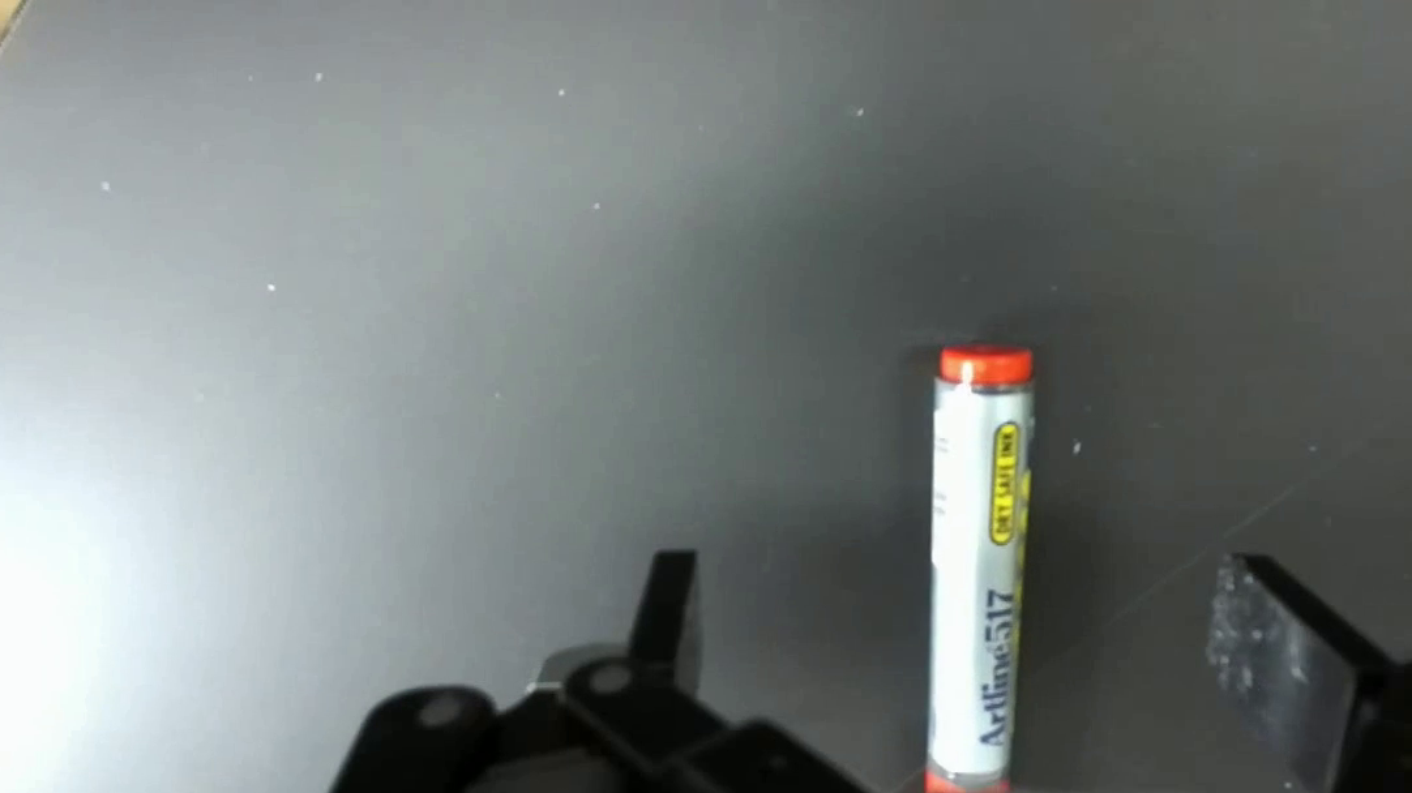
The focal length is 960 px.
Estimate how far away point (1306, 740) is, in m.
0.133
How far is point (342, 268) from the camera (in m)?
0.198
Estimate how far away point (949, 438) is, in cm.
18.6
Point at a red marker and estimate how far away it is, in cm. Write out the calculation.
Location: (980, 574)
Opposite edges: (930, 568), (1023, 573)
Size in pixels = sqrt((1023 - 930)**2 + (573 - 568)**2) = 93 px
Real size ~ 1.8 cm
Distance = focal length * real size / size in pixels = 960 * 1.8 / 93 = 18.6 cm
